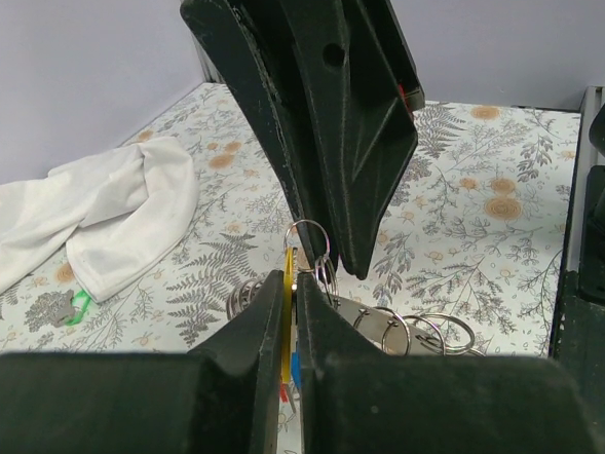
<question>How much farther from the viewer is point column 464, row 175 than point column 447, row 240 in inches? No need to be exact.</question>
<answer>Estimated 3 inches.</answer>
<question>I need the actual distance from point column 146, row 271 to point column 238, row 280, not the on-screen one. Use inches. No need to be exact.</question>
<answer>roughly 5 inches</answer>
<question>Is the distance from the camera to point column 146, row 271 smaller than the distance from the camera to point column 200, row 164? Answer yes or no.</question>
<answer>yes</answer>
